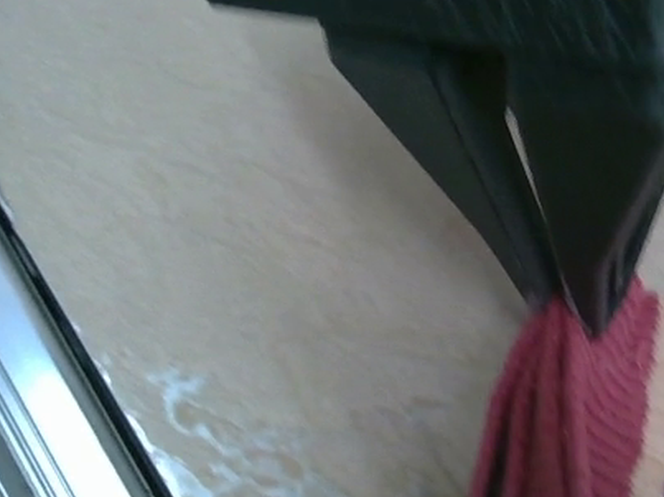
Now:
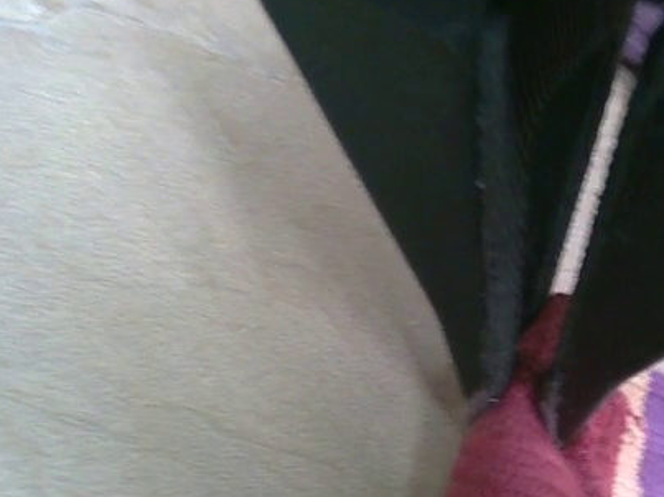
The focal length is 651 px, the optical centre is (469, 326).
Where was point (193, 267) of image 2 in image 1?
[246, 81]
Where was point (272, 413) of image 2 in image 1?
[302, 173]
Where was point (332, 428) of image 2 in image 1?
[343, 185]
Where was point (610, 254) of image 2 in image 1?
on the gripper
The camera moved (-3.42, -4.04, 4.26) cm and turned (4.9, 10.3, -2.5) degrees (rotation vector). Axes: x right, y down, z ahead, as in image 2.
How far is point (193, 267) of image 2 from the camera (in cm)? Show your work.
Match in image 1: (246, 81)
Lens distortion: small
Without the rotation = (246, 81) rotated by (-4.9, -10.3, 2.5) degrees = (125, 114)
Shift in y = 114 - 267 = -153 px
Pixels from centre = 114 - 326 = -212 px
Depth = (focal length * move down - pixels from centre * move ahead) / shift = (651 * (-4.04) - (-212) * 4.26) / (-153) = (-2630.04 - (-903.12)) / (-153) = -1726.92 / (-153) = 11.3 cm
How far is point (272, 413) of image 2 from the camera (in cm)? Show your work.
Match in image 1: (302, 173)
Lens distortion: small
Without the rotation = (302, 173) rotated by (-4.9, -10.3, 2.5) degrees = (180, 213)
Shift in y = 213 - 413 = -200 px
Pixels from centre = 213 - 326 = -113 px
Depth = (focal length * move down - pixels from centre * move ahead) / shift = (651 * (-4.04) - (-113) * 4.26) / (-200) = (-2630.04 - (-481.38)) / (-200) = -2148.66 / (-200) = 10.7 cm
